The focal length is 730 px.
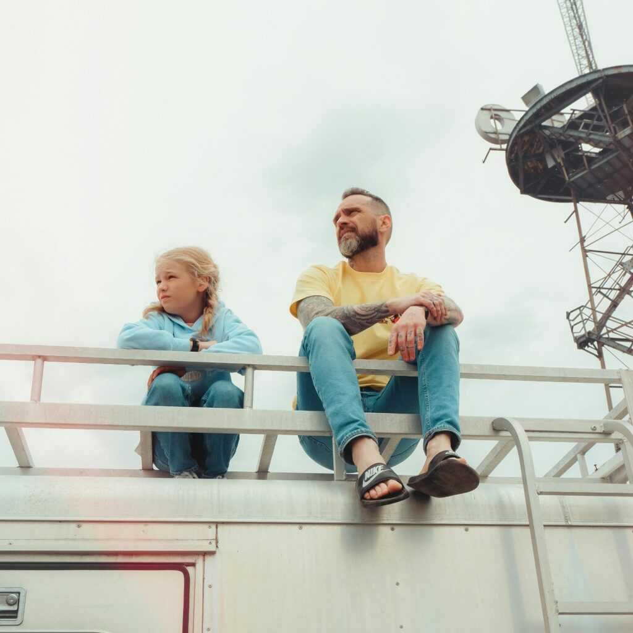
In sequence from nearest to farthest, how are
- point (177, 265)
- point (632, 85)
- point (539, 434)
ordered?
1. point (539, 434)
2. point (177, 265)
3. point (632, 85)

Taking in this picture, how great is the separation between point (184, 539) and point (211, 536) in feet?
0.27

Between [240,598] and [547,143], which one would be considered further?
[547,143]

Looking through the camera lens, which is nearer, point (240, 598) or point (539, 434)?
point (240, 598)

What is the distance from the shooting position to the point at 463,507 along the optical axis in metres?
2.43

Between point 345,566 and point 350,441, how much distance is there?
44cm

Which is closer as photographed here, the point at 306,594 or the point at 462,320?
the point at 306,594

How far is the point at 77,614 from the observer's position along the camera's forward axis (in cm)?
197

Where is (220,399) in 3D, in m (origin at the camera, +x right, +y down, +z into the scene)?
(-0.39, 0.34, 2.93)

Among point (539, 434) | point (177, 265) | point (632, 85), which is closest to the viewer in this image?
point (539, 434)

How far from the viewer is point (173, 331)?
337cm

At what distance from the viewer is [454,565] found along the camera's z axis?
7.47 feet

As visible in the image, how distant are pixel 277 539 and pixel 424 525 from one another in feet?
1.62

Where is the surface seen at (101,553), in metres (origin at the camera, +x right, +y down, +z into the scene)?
(-0.62, 0.68, 2.10)

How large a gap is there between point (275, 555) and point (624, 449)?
57.6 inches

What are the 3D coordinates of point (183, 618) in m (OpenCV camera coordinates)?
(-0.37, 0.84, 2.02)

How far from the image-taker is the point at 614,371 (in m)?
2.92

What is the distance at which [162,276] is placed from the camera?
137 inches

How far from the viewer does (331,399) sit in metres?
2.61

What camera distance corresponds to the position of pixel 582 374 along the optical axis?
9.53 ft

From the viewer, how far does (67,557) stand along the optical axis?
2094 mm

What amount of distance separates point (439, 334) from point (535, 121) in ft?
61.5

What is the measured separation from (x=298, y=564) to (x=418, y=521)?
44 centimetres
